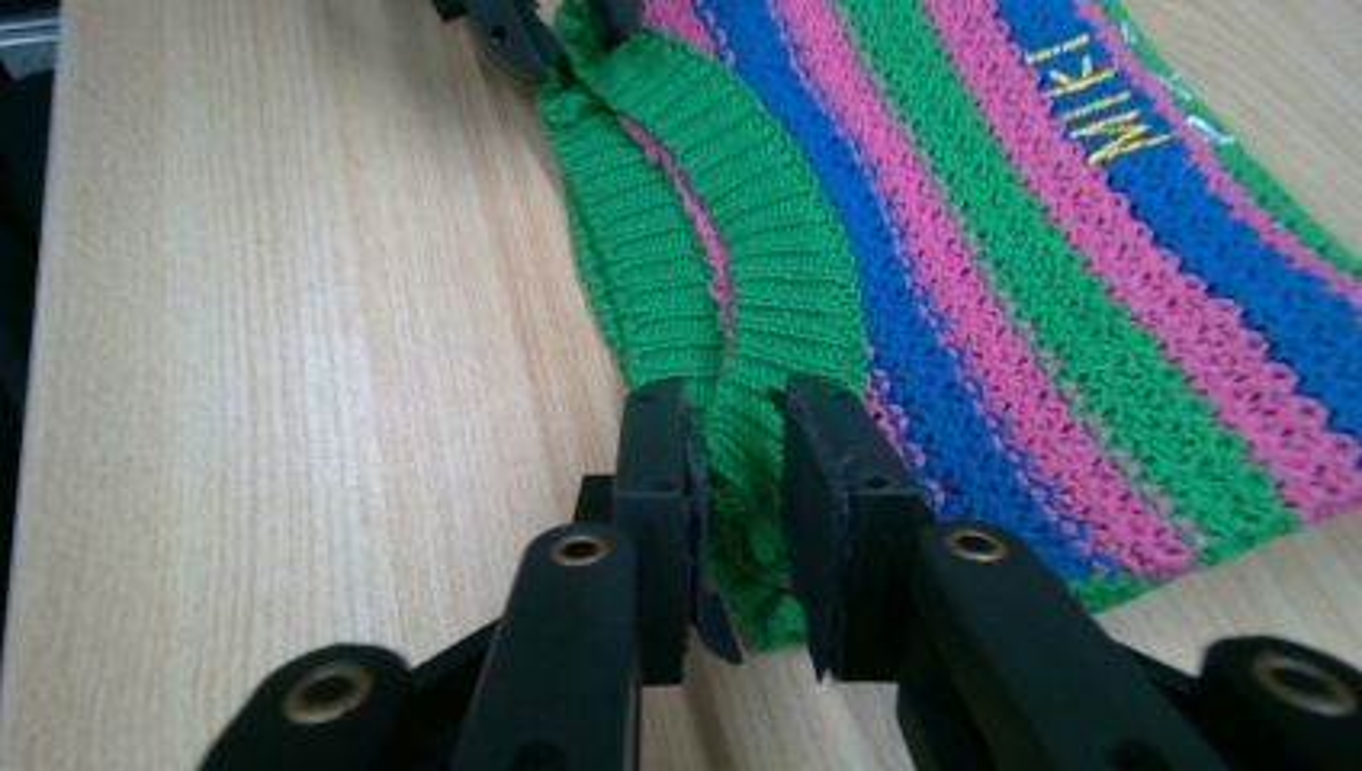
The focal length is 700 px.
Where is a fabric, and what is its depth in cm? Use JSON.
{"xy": [913, 200], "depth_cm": 12.8}
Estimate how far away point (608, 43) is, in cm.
15.3
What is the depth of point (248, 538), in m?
0.12
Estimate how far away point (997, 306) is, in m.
0.11
